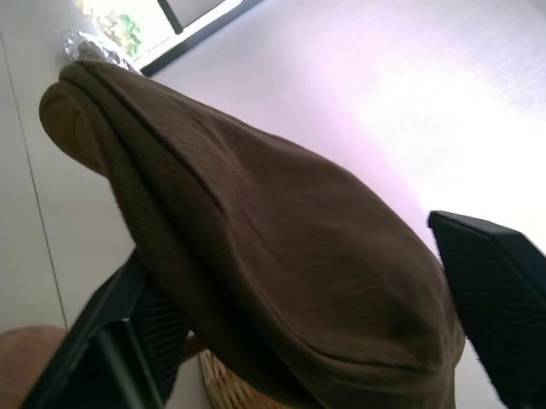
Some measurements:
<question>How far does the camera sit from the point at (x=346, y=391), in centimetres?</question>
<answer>6.4 cm.</answer>
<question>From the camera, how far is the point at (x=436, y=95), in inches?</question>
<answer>Somewhere near 28.7 in.</answer>
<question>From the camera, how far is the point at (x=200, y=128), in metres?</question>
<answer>Its depth is about 0.092 m.</answer>
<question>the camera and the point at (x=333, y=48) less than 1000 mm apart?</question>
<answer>yep</answer>
